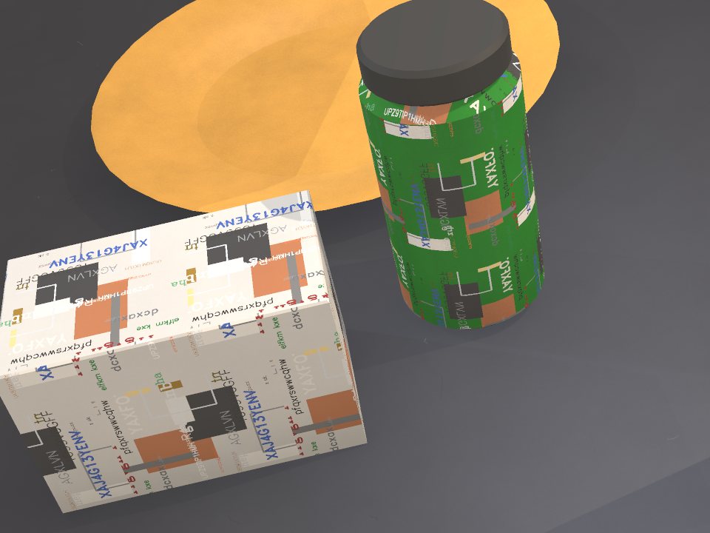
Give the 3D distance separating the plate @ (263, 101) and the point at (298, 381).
Just about 259 mm.
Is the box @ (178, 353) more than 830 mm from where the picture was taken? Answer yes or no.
No
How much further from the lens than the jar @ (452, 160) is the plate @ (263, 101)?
Roughly 221 mm farther from the camera.
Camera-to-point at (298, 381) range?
I'd say 454 mm.
